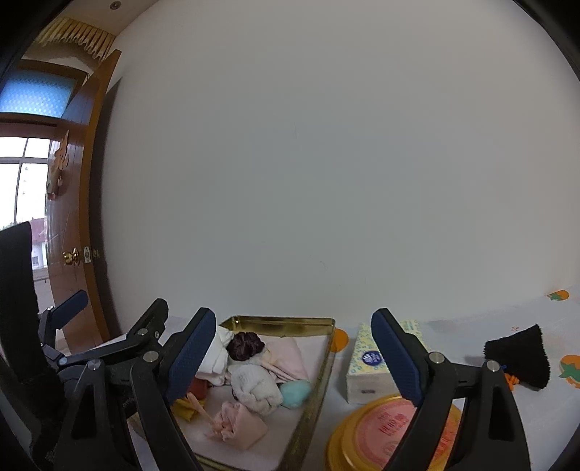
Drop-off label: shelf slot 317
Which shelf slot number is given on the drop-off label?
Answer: Slot 317
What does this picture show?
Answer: Black gripper fingers are in front of a white surface holding an open box of soft-looking items, a pale box with a patterned side, a round yellowish object and a black item, with a plain wall behind.
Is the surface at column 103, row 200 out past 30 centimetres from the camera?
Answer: yes
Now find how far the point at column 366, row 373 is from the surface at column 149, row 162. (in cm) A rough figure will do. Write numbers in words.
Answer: seventy-one centimetres
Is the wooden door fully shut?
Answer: No, it's open.
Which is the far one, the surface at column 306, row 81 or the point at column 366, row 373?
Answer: the surface at column 306, row 81
